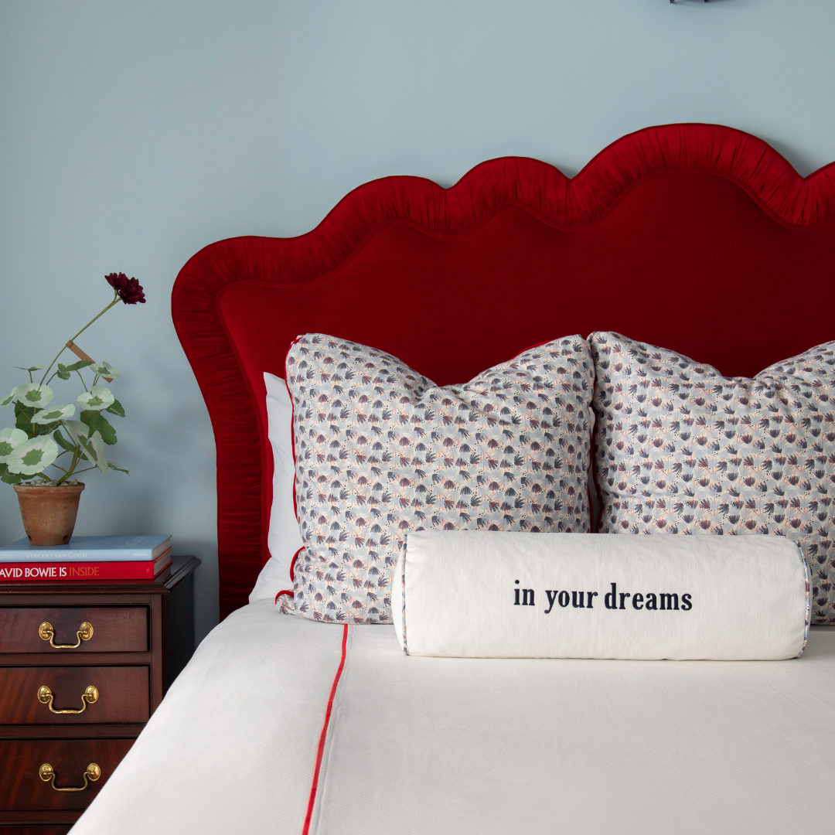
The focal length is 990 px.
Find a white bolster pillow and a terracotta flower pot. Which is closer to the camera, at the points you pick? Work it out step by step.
White bolster pillow: pixel (598, 594), depth ≈ 150.8 cm
Terracotta flower pot: pixel (49, 512), depth ≈ 201.4 cm
Compare the depths: 150.8 < 201.4
Closer: white bolster pillow
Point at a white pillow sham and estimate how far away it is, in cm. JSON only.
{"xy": [280, 495], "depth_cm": 201.0}
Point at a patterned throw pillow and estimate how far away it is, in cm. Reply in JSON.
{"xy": [427, 461], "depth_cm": 169.5}
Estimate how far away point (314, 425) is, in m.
1.756
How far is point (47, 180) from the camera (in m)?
2.256
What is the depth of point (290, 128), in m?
2.265
